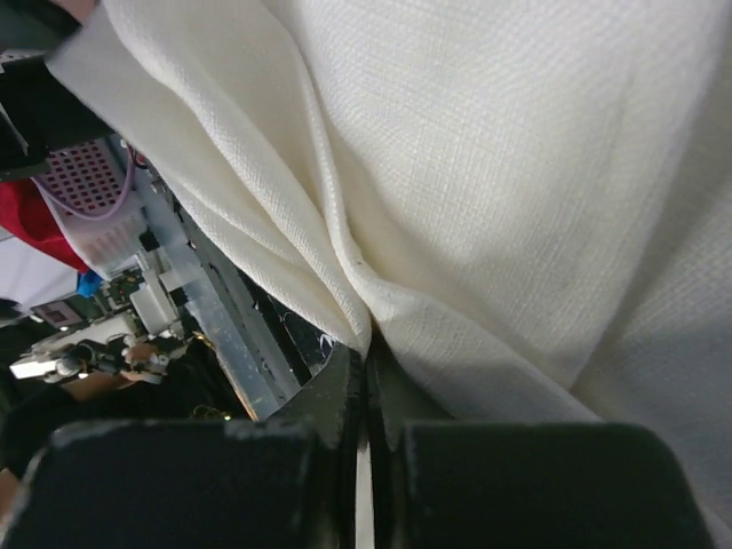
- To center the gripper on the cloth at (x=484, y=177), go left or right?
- right
